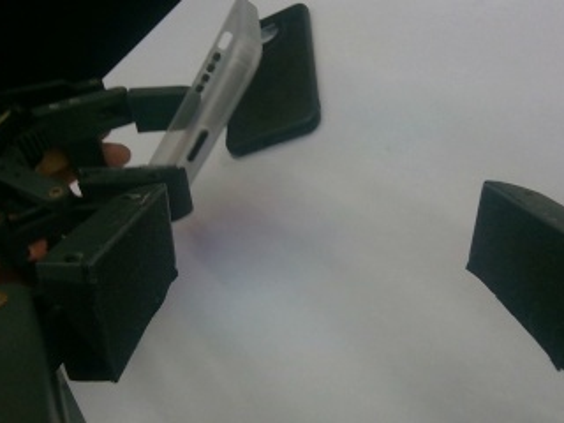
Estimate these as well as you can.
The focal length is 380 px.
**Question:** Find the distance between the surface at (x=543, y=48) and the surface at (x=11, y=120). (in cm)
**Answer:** 29.8 cm.

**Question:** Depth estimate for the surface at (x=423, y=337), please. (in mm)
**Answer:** 176 mm.

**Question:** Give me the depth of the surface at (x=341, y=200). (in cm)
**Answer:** 23.7 cm.

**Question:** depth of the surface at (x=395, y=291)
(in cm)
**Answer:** 19.3 cm.

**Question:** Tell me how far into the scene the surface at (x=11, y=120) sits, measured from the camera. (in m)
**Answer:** 0.184 m.

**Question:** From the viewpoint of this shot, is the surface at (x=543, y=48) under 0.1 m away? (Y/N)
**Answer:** N.

